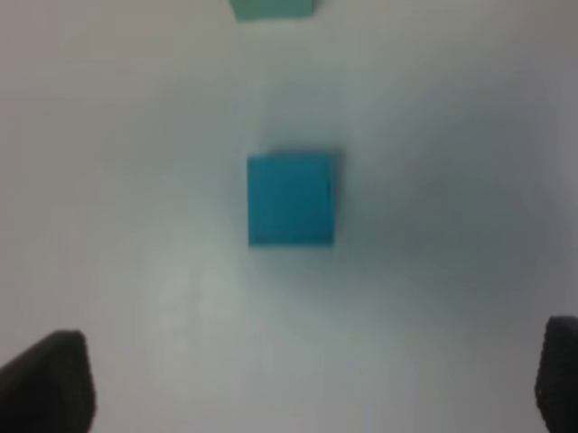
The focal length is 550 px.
The camera is separated from the spot at (27,58) by 27.3 centimeters.
Relative to the camera, the spot at (399,137) sits at a depth of 26.6 centimeters.
From the lens, the spot at (252,276) is about 26.9 centimeters away.
From the lens, the spot at (245,35) is about 27.1 centimeters away.
The estimated distance from the spot at (27,58) to the spot at (442,316) is 23.8 centimeters.
